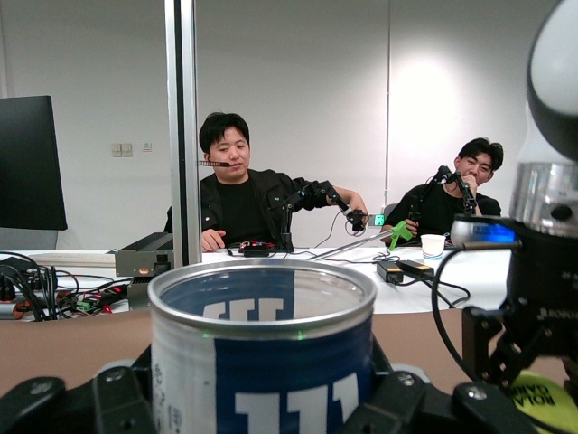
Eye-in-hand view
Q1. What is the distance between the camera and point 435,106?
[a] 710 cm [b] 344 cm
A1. [b]

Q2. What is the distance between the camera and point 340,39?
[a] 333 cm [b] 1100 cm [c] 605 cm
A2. [a]

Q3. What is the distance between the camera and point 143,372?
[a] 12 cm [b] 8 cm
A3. [a]

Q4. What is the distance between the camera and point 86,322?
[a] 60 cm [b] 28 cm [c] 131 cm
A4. [a]

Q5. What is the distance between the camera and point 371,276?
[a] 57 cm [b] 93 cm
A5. [b]

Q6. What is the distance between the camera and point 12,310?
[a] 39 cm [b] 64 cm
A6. [b]

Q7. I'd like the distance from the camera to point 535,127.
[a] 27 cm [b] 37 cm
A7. [a]

